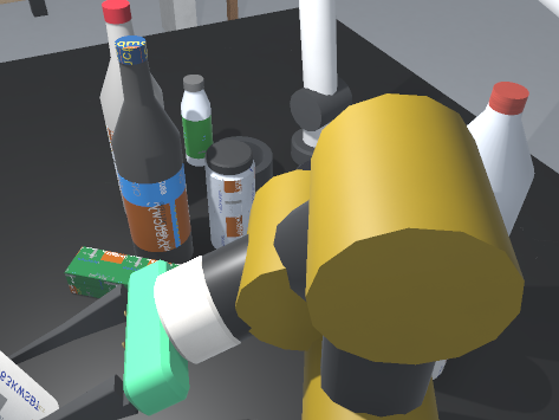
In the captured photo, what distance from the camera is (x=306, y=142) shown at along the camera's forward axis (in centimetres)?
87.8

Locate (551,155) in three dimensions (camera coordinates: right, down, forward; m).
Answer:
(1.035, -0.207, 2.076)

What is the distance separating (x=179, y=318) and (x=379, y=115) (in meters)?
0.210

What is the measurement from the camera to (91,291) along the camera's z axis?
67.9cm

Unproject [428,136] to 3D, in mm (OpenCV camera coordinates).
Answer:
(71, -35, 260)

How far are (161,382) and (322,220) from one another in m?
0.190

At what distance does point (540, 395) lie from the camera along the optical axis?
1.969 feet

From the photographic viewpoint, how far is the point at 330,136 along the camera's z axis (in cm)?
29.3

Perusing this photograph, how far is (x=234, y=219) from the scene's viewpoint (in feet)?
2.284

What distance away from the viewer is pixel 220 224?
70.5cm

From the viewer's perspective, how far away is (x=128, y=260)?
0.680m

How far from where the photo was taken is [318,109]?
80.5cm

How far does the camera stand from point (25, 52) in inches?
101.82

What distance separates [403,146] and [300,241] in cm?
9.6

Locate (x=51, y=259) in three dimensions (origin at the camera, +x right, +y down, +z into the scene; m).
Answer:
(-0.301, 0.065, 0.732)

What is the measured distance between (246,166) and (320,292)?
425mm
